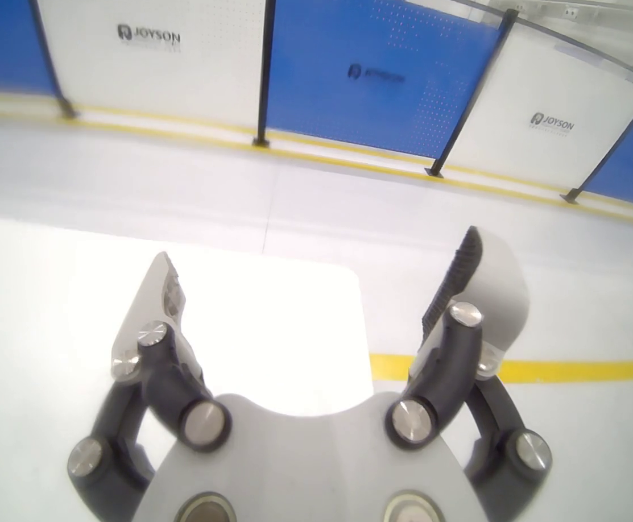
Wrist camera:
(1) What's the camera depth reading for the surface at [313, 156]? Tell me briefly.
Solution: Roughly 1.97 m from the viewpoint.
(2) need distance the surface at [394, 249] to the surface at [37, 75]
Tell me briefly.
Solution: I get 2.69 m.
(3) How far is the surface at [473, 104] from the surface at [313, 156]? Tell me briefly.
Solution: They're about 1.21 m apart.
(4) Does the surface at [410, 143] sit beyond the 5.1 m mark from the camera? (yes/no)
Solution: No
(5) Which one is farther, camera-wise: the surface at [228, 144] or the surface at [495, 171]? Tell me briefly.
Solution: The more distant is the surface at [495, 171].
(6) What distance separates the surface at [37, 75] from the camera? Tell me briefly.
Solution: 1.66 m.
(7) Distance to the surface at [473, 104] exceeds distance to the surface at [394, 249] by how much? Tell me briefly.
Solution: Around 0.34 m, I think.
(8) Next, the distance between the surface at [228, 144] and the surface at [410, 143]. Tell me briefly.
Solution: My estimate is 1.38 m.
